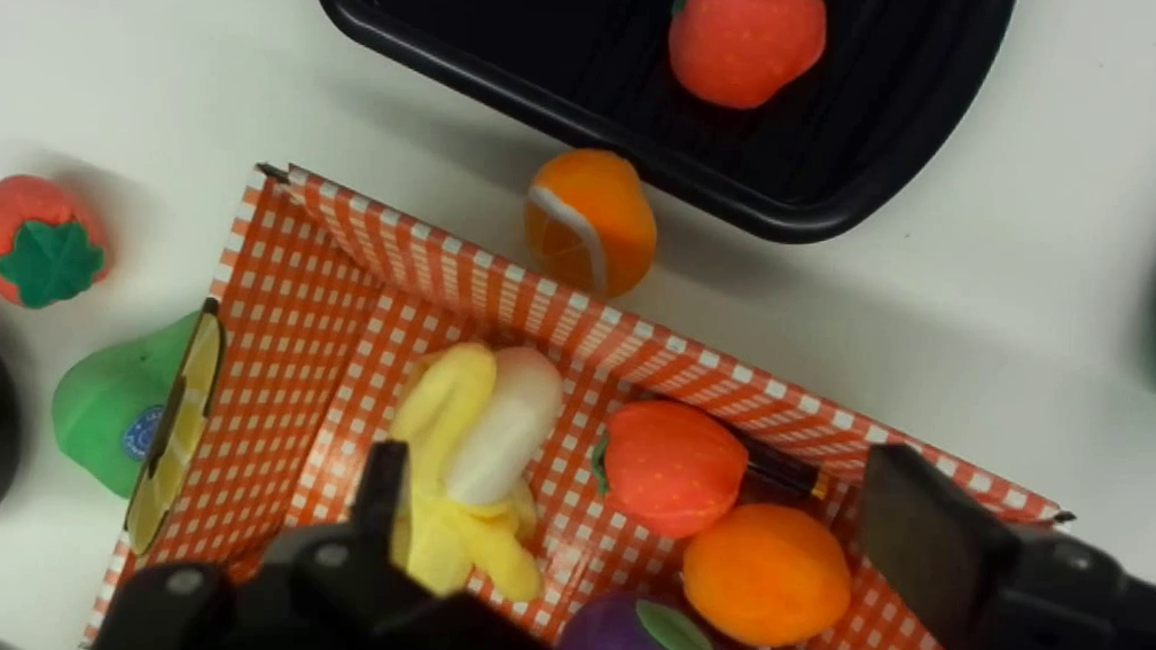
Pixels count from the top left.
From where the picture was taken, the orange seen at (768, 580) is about 294 millimetres away.
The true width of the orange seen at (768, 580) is 54 millimetres.
